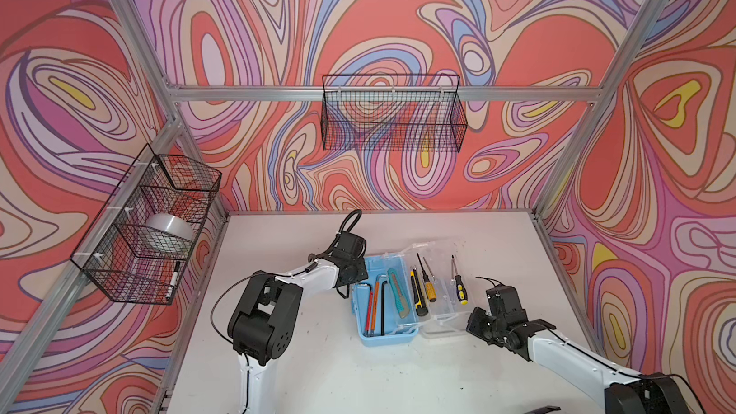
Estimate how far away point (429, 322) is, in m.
0.846
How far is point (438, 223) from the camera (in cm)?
122.1
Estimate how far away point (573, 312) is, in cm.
98.3
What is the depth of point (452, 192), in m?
1.229
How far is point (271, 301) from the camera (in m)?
0.590
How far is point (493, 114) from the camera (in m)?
1.007
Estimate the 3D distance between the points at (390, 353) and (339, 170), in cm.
62.6
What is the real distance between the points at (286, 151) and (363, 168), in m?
0.265
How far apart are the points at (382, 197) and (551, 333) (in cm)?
78.2
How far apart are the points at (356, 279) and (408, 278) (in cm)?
15.1
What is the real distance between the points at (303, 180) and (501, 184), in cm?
71.5
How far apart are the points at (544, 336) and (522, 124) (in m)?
0.702
